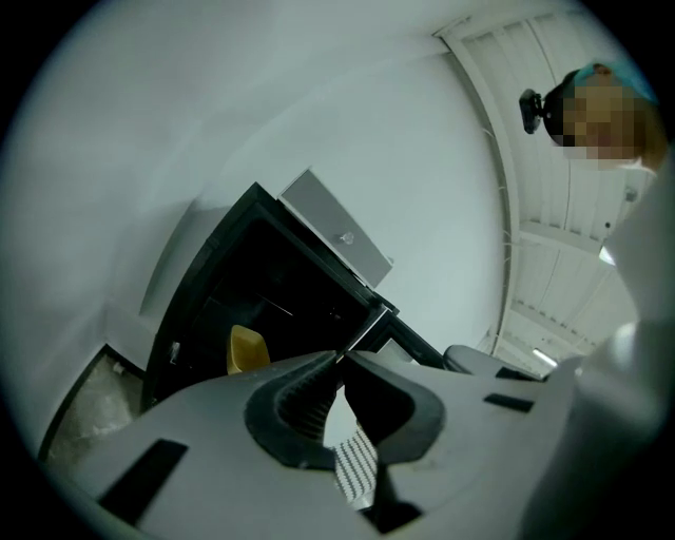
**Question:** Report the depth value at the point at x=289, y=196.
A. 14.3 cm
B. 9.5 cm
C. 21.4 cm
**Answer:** C

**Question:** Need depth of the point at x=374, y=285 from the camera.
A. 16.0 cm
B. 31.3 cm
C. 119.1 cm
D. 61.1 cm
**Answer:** B

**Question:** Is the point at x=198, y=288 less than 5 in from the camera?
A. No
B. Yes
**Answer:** A

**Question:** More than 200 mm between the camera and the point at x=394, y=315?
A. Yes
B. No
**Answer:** A

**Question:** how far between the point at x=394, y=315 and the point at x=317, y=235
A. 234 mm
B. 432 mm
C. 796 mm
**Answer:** A

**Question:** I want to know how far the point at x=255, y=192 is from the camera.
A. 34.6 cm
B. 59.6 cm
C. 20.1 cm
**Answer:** C

